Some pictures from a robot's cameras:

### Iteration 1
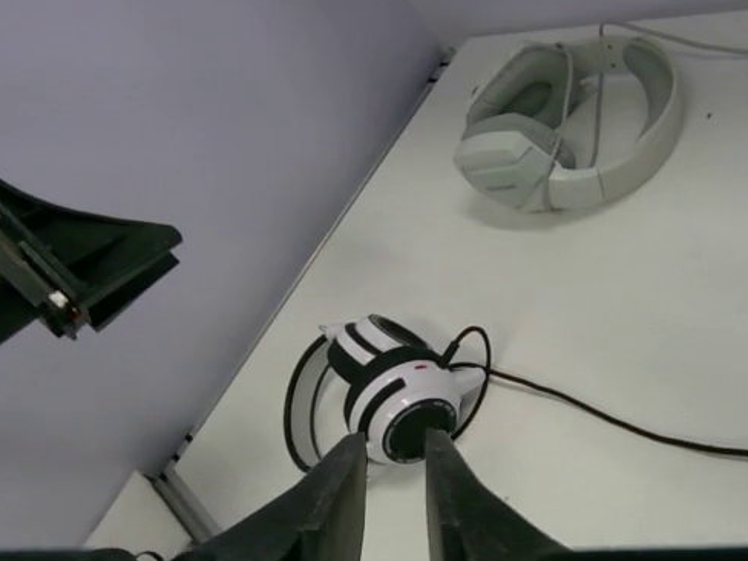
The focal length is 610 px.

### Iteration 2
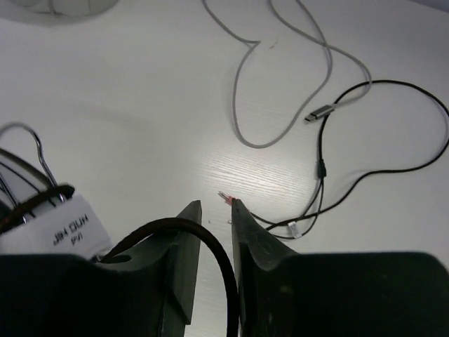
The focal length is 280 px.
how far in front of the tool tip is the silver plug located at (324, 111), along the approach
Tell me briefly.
10.1 in ahead.
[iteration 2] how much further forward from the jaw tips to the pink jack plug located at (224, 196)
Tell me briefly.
5.4 in from the fingertips.
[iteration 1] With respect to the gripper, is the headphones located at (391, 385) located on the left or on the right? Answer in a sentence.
It's left for the headphones located at (391, 385).
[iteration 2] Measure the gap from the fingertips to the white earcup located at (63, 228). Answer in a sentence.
I'd put it at 2.8 in.
